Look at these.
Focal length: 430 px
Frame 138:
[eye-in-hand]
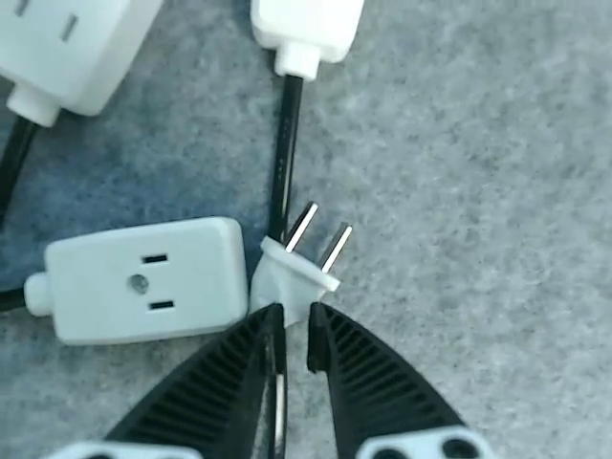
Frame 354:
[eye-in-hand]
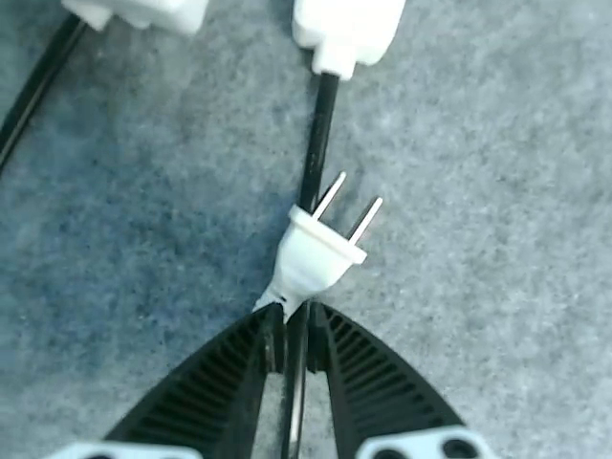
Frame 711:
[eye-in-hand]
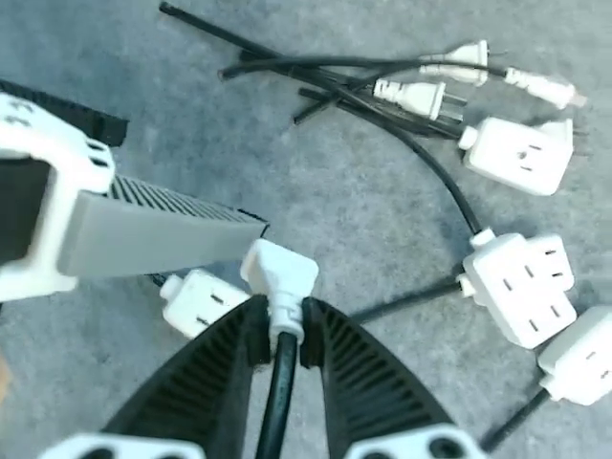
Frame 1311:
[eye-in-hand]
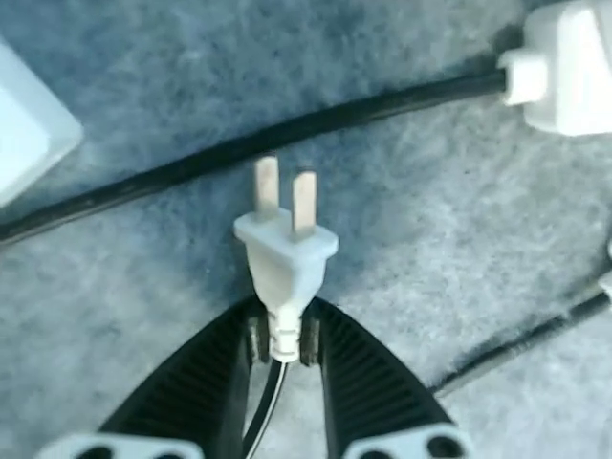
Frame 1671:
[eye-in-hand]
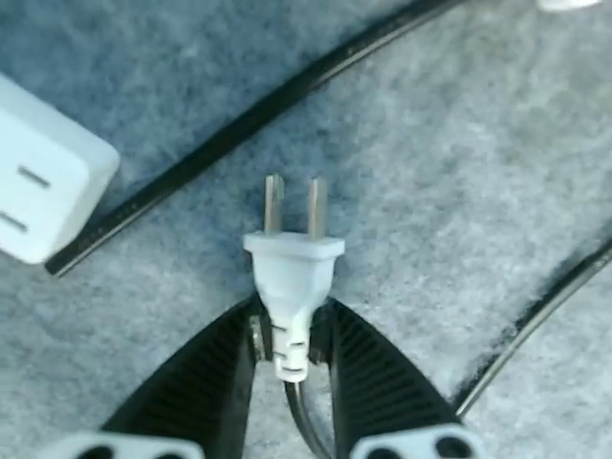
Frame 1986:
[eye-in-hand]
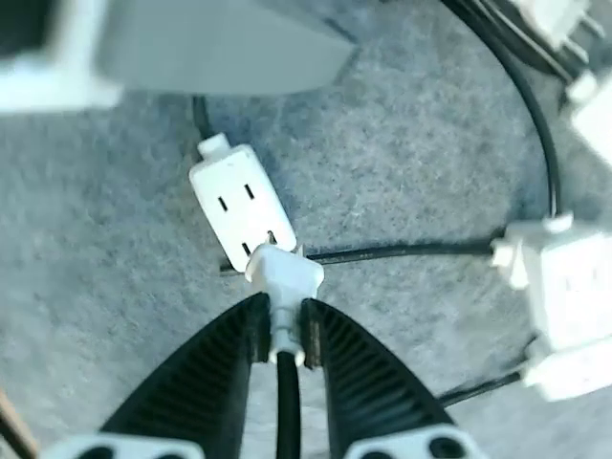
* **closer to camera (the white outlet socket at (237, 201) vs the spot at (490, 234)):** the white outlet socket at (237, 201)
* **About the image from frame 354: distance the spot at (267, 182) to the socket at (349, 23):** 0.05m
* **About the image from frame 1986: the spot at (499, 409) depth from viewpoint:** 0.24m
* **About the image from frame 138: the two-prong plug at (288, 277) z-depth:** 0.14m
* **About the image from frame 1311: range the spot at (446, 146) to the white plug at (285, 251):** 0.05m
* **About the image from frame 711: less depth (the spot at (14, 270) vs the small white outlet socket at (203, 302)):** the spot at (14, 270)
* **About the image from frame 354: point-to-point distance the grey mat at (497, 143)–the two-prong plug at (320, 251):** 0.06m
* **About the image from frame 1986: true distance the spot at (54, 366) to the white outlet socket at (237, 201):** 0.12m
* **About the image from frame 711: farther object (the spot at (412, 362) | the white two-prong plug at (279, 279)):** the spot at (412, 362)
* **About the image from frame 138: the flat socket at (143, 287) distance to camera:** 0.14m
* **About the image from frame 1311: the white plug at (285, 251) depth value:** 0.09m
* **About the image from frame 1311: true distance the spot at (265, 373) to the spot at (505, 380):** 0.08m
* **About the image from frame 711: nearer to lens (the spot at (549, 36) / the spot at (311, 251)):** the spot at (311, 251)
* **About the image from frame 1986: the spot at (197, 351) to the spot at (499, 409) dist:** 0.21m
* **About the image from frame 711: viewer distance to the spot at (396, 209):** 0.24m
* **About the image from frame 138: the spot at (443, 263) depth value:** 0.15m
